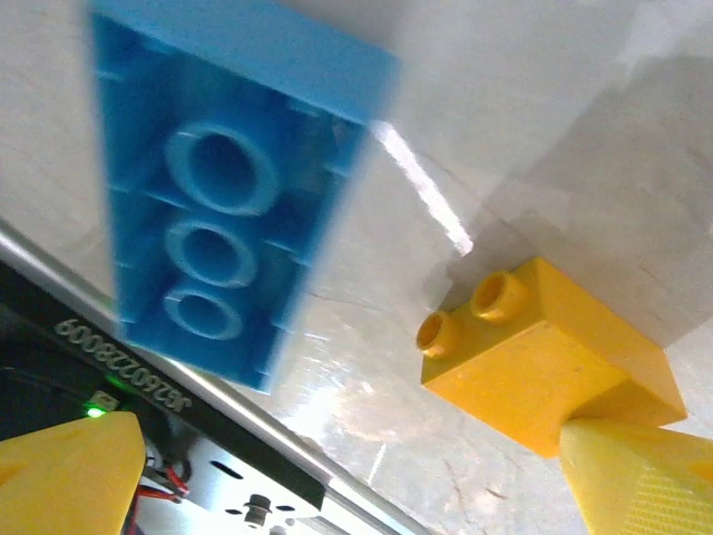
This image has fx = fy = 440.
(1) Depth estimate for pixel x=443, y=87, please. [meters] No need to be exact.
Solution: 0.06 m
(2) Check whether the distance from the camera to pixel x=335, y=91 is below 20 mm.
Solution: No
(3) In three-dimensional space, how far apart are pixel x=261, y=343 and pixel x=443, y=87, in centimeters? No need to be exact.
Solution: 5 cm
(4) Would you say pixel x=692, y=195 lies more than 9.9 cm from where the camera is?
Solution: No
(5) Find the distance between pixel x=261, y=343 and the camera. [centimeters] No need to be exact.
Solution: 8 cm
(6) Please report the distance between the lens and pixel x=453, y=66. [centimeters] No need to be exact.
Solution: 6 cm
